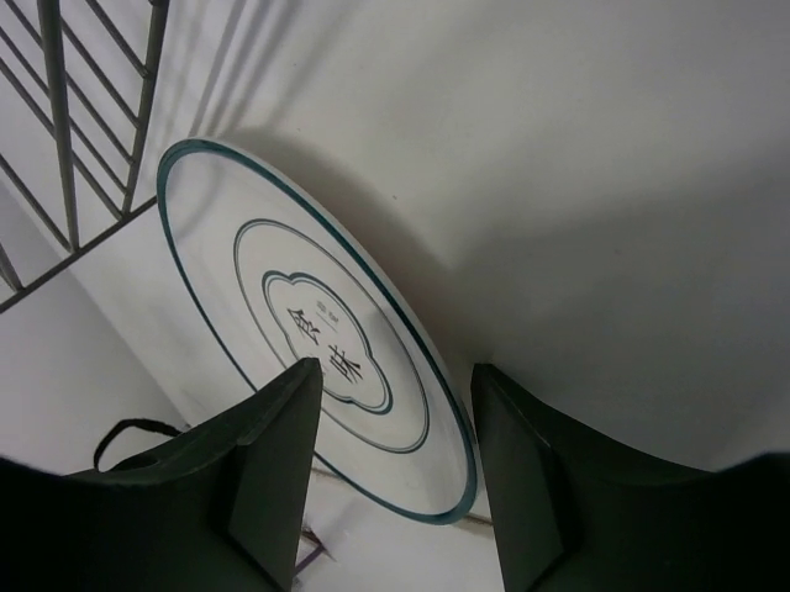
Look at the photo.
Operator: Side offset from my fingertips to the white plate at (280, 283)?
A) 0.043 m to the left B) 0.043 m to the right
Robot: A
Operator: How far into the scene is the white plate at (280, 283), counting from the camera?
A) 0.083 m B) 0.180 m
Robot: B
